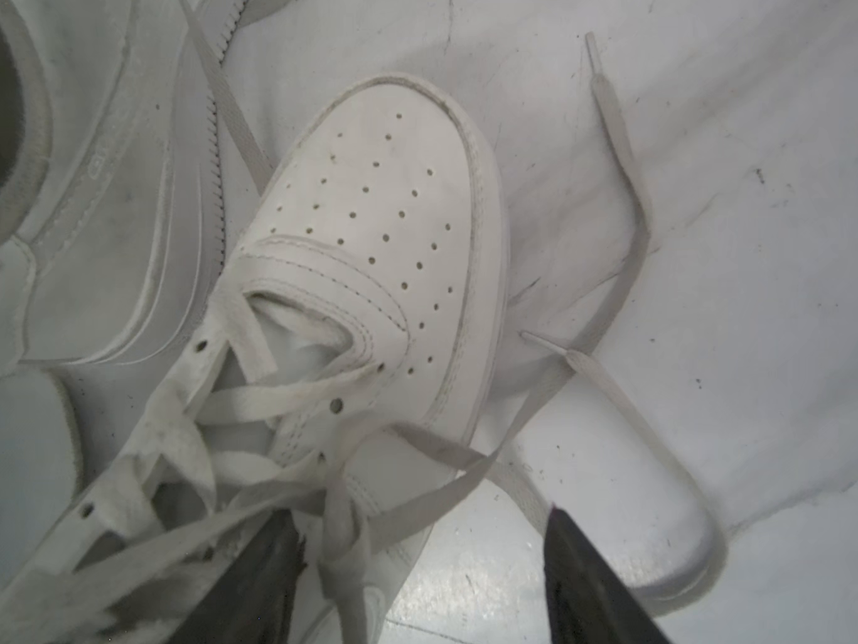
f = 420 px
1. Which way, and how far, should the hand shift sideways to be centered on the white sneaker at pixel (29, 200)?
a) 11.2 cm to the right
b) 11.2 cm to the left
b
2. Robot self-check: advance 4 cm in gripper direction; still short of the white sneaker at pixel (29, 200)?
a) No
b) Yes
b
3. How much up-down offset separates the white sneaker at pixel (29, 200) from the TCP's approach line in the tool frame?
a) 5.7 cm up
b) 5.7 cm down
a
